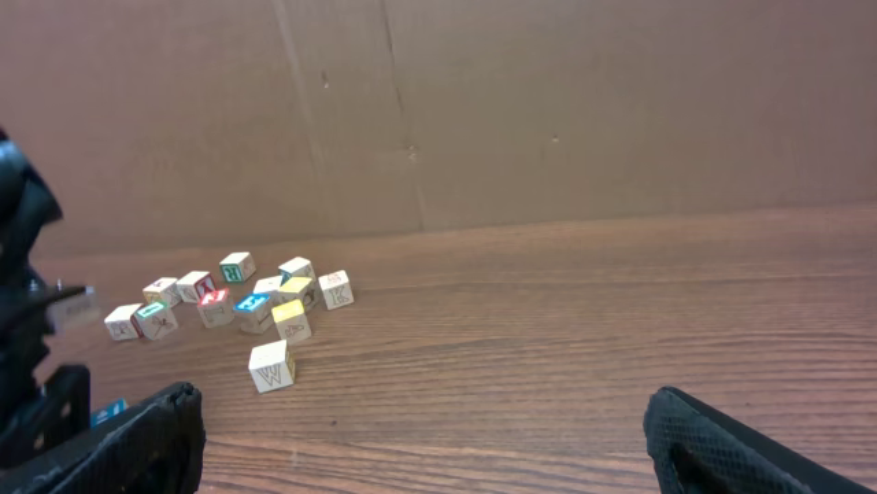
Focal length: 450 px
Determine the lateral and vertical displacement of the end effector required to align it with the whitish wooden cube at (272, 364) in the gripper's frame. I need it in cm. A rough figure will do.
14 centimeters to the left, 18 centimeters down
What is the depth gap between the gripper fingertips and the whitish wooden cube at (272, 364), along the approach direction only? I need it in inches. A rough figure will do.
9 inches
